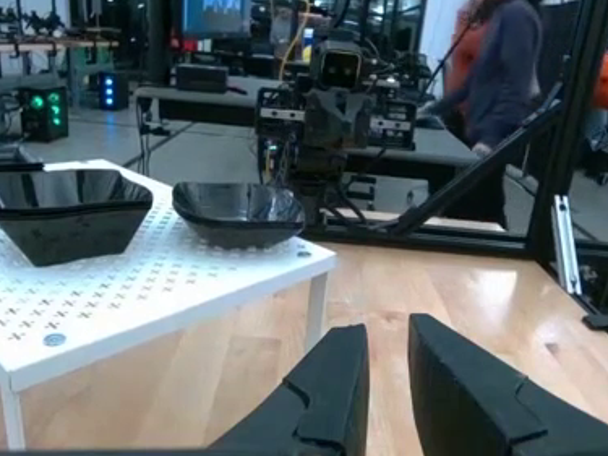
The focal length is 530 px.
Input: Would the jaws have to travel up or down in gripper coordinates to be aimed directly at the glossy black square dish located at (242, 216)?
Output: down
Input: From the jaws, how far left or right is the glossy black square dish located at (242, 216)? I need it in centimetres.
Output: 7 cm to the left
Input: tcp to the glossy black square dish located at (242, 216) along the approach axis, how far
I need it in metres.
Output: 0.25 m
